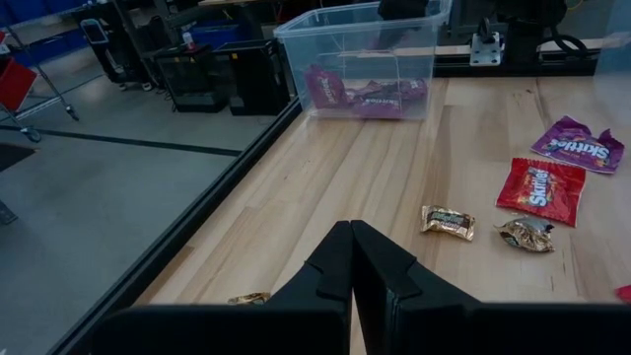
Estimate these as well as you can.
If this photo were rotated 180 degrees, would the topmost purple packet at x=568, y=144 end up right of centre?
no
Suppose I mirror this picture across its horizontal axis. Would the red packet at x=544, y=183 then appear on the left or right?
right
A gripper heading camera-right to come level with the red packet at x=544, y=183 halts here. Which error is this, stopped short or overshot?
stopped short
